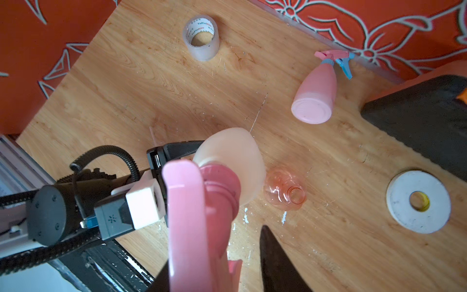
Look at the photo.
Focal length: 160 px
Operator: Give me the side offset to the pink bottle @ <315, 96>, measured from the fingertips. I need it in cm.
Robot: My estimate is 17.4 centimeters to the right.
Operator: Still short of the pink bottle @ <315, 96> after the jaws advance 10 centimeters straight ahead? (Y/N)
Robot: Y
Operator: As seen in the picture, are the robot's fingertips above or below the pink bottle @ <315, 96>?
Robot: The robot's fingertips appear below the pink bottle @ <315, 96> in the picture.
